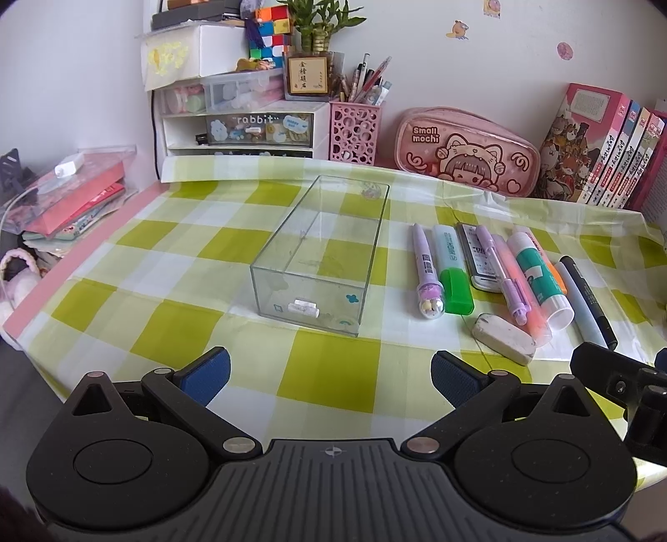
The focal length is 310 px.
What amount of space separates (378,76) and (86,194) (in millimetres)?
571

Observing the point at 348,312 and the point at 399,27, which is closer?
the point at 348,312

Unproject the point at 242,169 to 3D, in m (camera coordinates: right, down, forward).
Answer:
(-0.111, -0.138, 0.355)

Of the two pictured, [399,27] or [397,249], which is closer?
[397,249]

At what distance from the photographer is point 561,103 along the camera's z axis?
1.166ft

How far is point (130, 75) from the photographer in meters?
0.422

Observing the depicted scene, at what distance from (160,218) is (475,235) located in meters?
0.357

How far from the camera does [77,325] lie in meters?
0.192

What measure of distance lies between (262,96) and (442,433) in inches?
16.36

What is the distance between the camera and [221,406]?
0.162 m

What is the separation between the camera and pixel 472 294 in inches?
9.00

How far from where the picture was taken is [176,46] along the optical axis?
10.03 inches

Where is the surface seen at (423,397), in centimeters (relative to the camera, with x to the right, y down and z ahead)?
(5.5, 7.1, 17.3)

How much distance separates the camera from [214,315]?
215 mm

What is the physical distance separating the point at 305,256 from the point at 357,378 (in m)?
0.129

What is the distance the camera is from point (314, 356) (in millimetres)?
194

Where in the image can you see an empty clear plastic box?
(321, 254)

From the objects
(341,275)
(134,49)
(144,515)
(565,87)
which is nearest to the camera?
(144,515)
